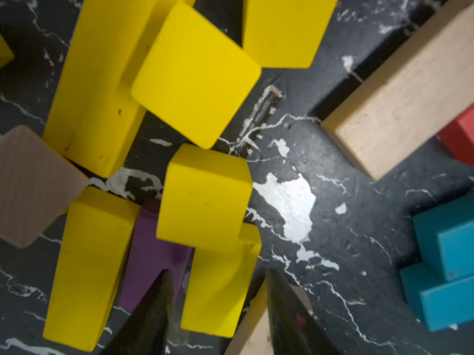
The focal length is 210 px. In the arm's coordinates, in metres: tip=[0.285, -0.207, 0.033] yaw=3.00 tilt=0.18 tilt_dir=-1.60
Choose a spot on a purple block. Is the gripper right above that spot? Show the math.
Purple block: pixel (151, 254)
Where the gripper would land: (222, 269)
Offset right in the picture ≈ -0.033 m
Offset up in the picture ≈ 0.007 m
Picture right, in the arm's axes = (cos(yaw), sin(yaw)) = (cos(3.00), sin(3.00)) = (-0.990, 0.141)
Picture up, in the arm's axes = (-sin(yaw), cos(yaw)) = (-0.141, -0.990)
Move = offset right × picture right + offset up × picture up = -0.033 × (-0.990, 0.141) + 0.007 × (-0.141, -0.990) = (0.032, -0.012) m
Target = tip + move = (0.285, -0.207) + (0.032, -0.012) = (0.317, -0.219) m
Length of the move = √(0.032² + (-0.012)²) = 0.034 m
Lined up (within 0.02 m)? 0.034 ≥ 0.02, so no
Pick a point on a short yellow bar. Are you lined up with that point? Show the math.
Short yellow bar: pixel (221, 291)
Where the gripper would land: (222, 269)
Offset right in the picture ≈ -0.001 m
Offset up in the picture ≈ -0.013 m
Picture right, in the arm's axes = (cos(yaw), sin(yaw)) = (cos(3.00), sin(3.00)) = (-0.990, 0.141)
Picture up, in the arm's axes = (-sin(yaw), cos(yaw)) = (-0.141, -0.990)
Move = offset right × picture right + offset up × picture up = -0.001 × (-0.990, 0.141) + (-0.013) × (-0.141, -0.990) = (0.003, 0.013) m
Target = tip + move = (0.285, -0.207) + (0.003, 0.013) = (0.288, -0.194) m
Length of the move = √(0.003² + 0.013²) = 0.013 m
Lined up (within 0.02 m)? 0.013 < 0.02, so yes
